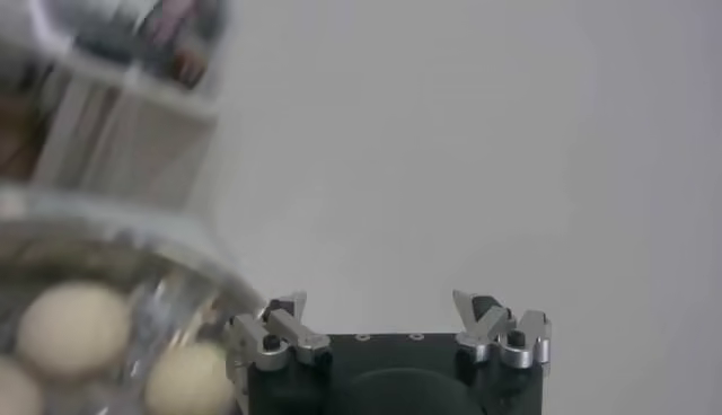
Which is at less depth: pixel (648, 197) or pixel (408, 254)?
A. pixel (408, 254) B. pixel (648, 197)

B. pixel (648, 197)

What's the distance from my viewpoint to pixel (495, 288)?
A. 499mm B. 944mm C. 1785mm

A. 499mm

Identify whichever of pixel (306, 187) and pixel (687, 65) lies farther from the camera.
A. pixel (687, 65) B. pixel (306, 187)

B. pixel (306, 187)

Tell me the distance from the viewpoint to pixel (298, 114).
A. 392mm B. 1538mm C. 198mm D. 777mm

D. 777mm

